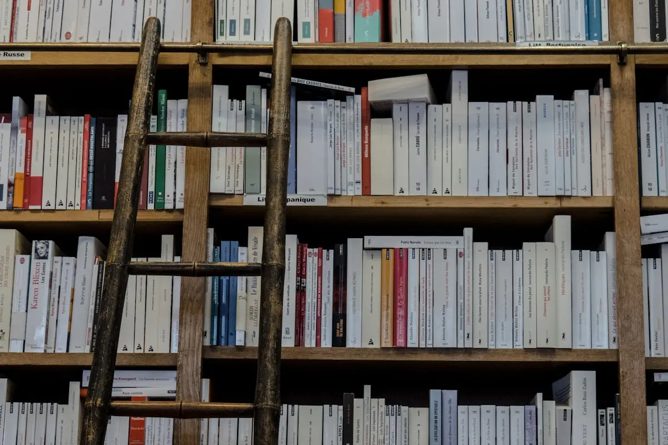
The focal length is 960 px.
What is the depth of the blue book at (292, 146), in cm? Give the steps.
Edge pixels: (292, 85), (291, 194)
Actual size ≈ 25.9 cm
Size in pixels = √((292 - 291)² + (194 - 85)²) = 109 px
Depth = focal length · actual size / size in pixels = 960 · 25.9 / 109 = 228.1 cm
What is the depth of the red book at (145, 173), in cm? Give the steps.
Edge pixels: (148, 147), (142, 209)
Actual size ≈ 14.9 cm
Size in pixels = √((148 - 142)² + (209 - 147)²) = 62 px
Depth = focal length · actual size / size in pixels = 960 · 14.9 / 62 = 230.7 cm
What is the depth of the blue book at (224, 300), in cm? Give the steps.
Edge pixels: (225, 241), (222, 345)
Actual size ≈ 23.9 cm
Size in pixels = √((225 - 222)² + (345 - 241)²) = 104 px
Depth = focal length · actual size / size in pixels = 960 · 23.9 / 104 = 220.6 cm
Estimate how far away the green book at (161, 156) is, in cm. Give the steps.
Edge pixels: (162, 89), (159, 209)
Actual size ≈ 28.5 cm
Size in pixels = √((162 - 159)² + (209 - 89)²) = 120 px
Depth = focal length · actual size / size in pixels = 960 · 28.5 / 120 = 228.0 cm
